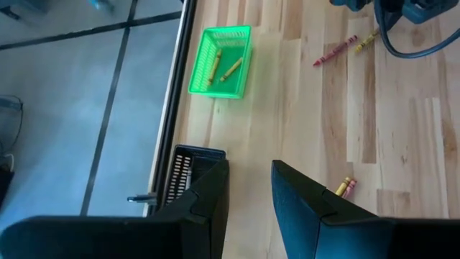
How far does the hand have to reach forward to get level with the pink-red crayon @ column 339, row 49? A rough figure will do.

Close to 15 inches.

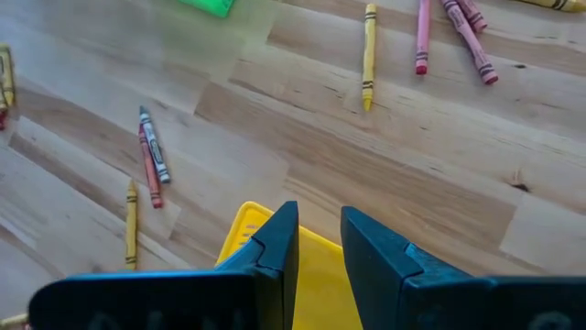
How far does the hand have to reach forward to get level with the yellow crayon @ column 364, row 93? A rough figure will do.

Close to 6 inches.

